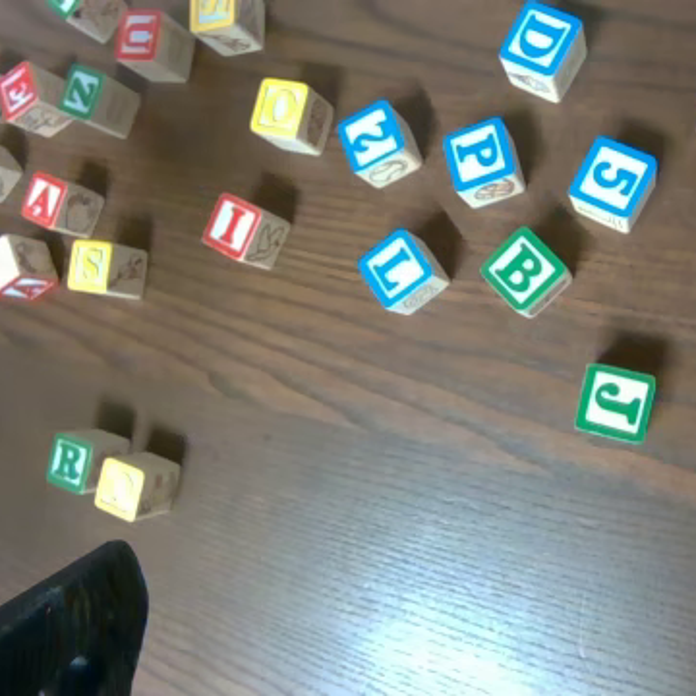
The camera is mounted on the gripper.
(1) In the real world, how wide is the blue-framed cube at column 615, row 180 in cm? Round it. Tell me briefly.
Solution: About 3 cm.
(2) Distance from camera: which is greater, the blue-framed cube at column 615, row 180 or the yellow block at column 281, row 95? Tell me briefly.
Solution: Farther: the yellow block
